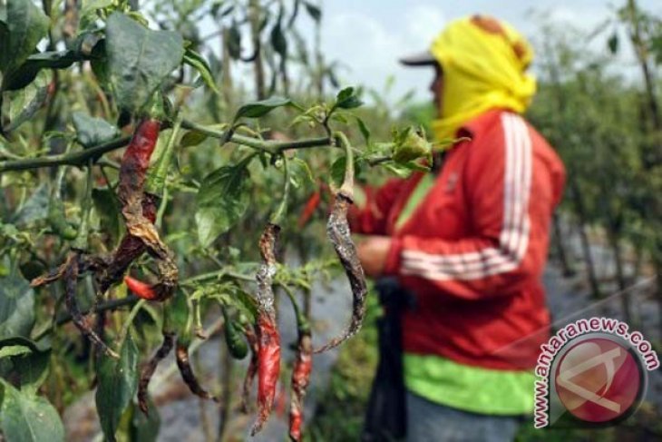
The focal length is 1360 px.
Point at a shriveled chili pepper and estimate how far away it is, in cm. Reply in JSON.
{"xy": [347, 247], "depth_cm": 67.3}
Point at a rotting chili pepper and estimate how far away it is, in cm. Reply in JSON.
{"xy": [267, 329], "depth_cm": 72.3}
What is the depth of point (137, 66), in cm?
63.1
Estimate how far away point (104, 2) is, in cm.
70.5
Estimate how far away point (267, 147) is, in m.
0.719
